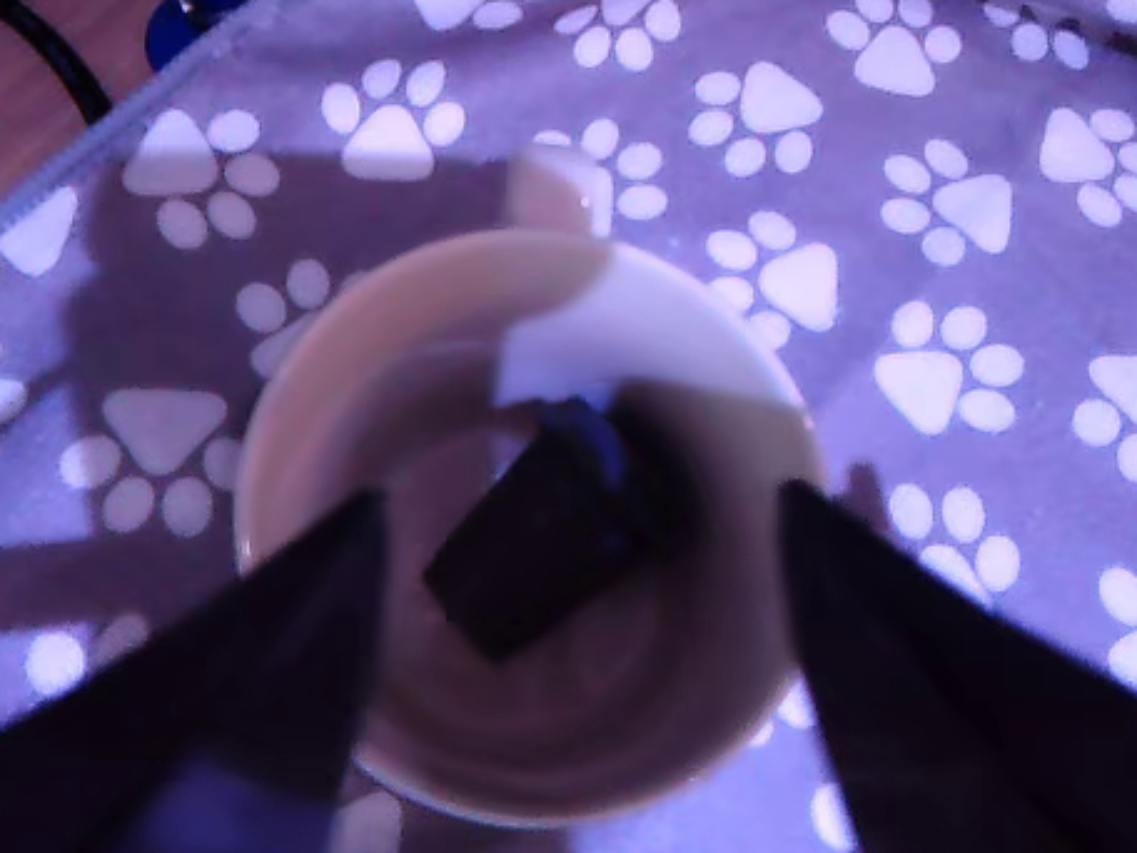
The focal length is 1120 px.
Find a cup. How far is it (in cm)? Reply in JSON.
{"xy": [412, 385], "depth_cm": 19.8}
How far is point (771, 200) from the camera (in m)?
0.265
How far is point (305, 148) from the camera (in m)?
0.256
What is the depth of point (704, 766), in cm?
14.3
